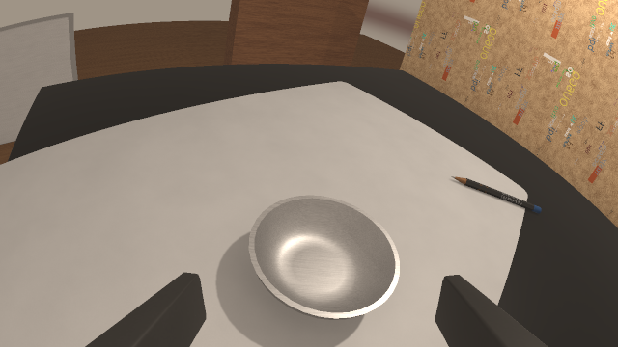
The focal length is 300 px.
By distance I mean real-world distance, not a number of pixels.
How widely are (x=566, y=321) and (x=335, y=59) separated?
1727 millimetres

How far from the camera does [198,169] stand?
9.00 inches

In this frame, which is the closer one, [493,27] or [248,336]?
[248,336]

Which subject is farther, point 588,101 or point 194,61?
point 194,61

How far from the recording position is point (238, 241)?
18.1cm

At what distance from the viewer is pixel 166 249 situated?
162 millimetres

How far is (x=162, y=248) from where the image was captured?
16.2cm

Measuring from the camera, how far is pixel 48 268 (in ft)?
0.403

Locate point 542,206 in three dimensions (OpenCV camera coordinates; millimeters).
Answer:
(311, 44, 309)

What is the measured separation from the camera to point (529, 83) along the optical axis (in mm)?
444

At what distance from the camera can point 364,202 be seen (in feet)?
0.786

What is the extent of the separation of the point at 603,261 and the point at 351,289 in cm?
37.4

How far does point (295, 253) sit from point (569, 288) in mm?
272

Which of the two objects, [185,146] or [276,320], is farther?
[185,146]

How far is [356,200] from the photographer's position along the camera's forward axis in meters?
0.241

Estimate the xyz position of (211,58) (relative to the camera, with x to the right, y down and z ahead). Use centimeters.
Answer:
(-86.4, -102.8, 241.0)

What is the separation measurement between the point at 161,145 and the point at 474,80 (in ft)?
1.962
